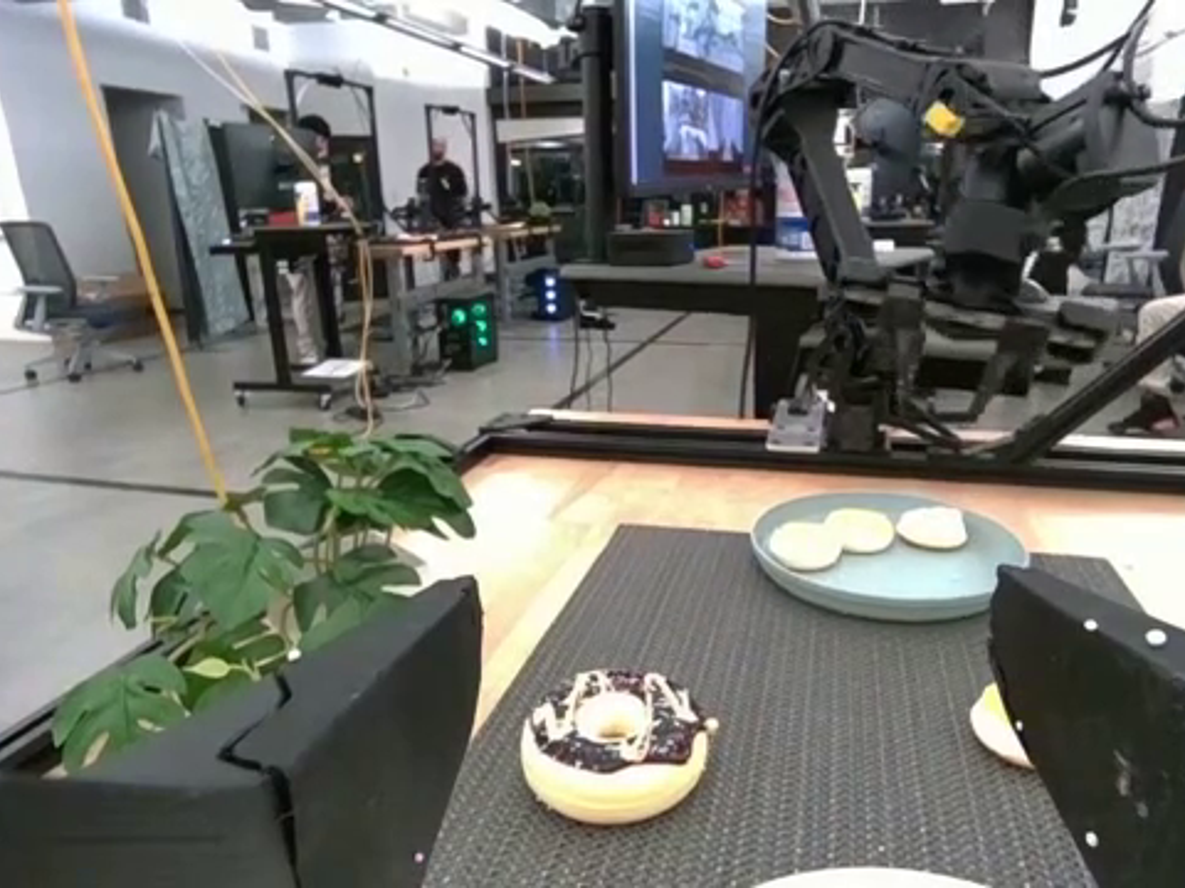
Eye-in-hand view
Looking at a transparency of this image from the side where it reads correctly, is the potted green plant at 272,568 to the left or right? left
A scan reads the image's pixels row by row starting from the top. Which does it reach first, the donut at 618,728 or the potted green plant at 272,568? the potted green plant
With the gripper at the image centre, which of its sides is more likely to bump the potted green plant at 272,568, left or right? left
